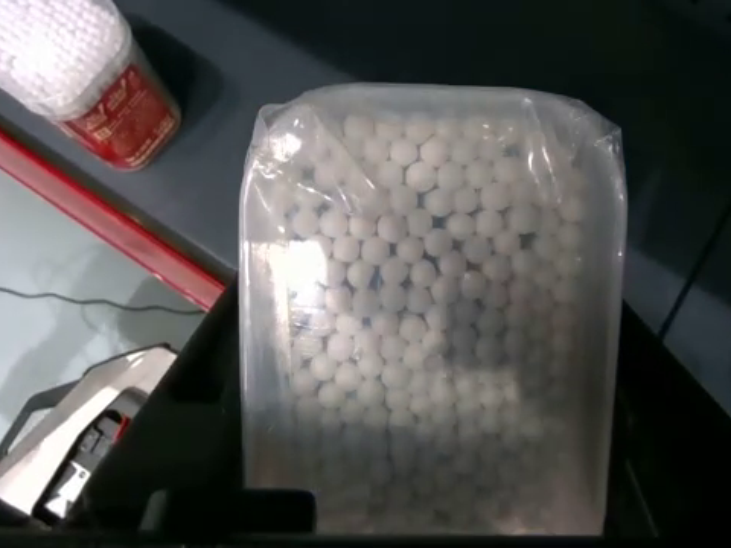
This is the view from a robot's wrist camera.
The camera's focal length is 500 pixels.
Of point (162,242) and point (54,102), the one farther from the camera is point (162,242).
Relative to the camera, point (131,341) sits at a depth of 120.0 cm.
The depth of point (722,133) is 29.7 cm.
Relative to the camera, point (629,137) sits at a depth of 29.6 cm.
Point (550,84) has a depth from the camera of 30.3 cm.
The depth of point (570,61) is 30.6 cm.
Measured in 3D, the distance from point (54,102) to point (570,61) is 28.3 cm.
